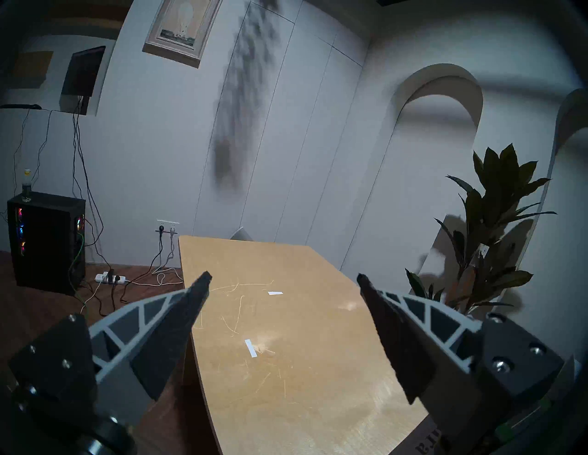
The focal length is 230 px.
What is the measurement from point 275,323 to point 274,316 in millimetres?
28

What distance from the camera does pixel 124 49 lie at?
1.163 metres

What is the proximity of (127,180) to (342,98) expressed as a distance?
1981mm

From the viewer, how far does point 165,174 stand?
1.600 metres

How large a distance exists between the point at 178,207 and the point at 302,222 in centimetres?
119.9

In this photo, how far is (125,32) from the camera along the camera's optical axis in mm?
1111

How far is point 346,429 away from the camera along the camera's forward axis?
29.7 cm

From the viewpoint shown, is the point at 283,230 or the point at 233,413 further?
the point at 283,230

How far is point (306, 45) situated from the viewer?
1691 millimetres

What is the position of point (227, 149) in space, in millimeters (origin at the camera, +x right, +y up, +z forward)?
(-478, 607, 1739)

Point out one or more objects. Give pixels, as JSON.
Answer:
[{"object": "black computer tower", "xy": [44, 242]}]

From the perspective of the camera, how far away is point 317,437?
276 millimetres

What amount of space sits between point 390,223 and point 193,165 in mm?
1673

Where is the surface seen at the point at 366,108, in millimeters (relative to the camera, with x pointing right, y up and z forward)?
(723, 1080, 1955)

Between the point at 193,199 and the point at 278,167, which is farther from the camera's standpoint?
the point at 278,167

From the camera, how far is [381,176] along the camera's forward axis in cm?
198.8

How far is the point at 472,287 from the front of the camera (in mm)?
1077

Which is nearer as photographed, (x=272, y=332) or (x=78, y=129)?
(x=272, y=332)
